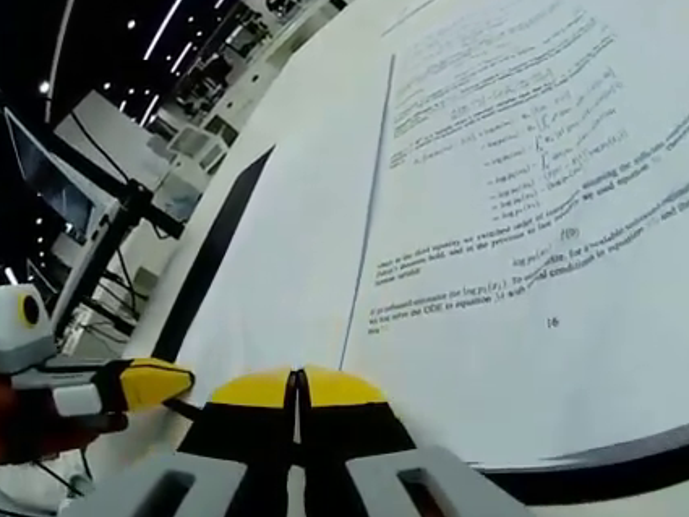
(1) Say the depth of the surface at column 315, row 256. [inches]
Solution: around 7.1 inches
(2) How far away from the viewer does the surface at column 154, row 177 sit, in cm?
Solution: around 383.3 centimetres
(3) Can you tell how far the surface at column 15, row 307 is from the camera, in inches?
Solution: around 6.2 inches
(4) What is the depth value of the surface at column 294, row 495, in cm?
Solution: around 10.7 centimetres
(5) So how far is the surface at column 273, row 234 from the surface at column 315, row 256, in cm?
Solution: around 7.3 centimetres
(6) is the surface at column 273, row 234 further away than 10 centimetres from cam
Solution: yep
